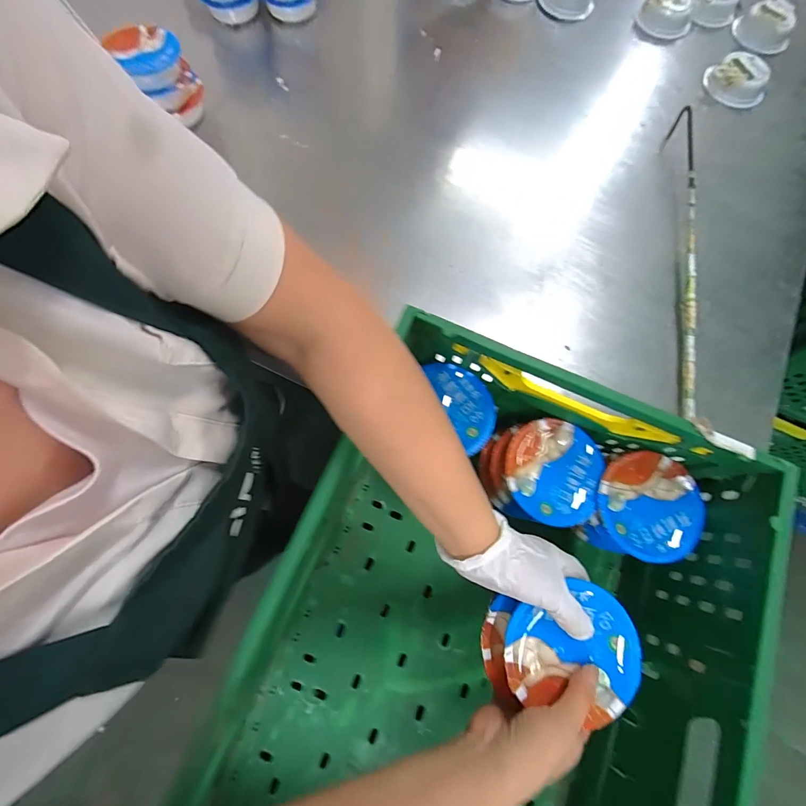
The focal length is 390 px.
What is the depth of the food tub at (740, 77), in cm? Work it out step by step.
Edges: (702, 80), (769, 80)
Physical size ≈ 13.1 cm
Apparent size = 769 − 702 = 67 px
Depth = focal length × physical size / apparent size = 390 × 13.1 / 67 = 76.3 cm
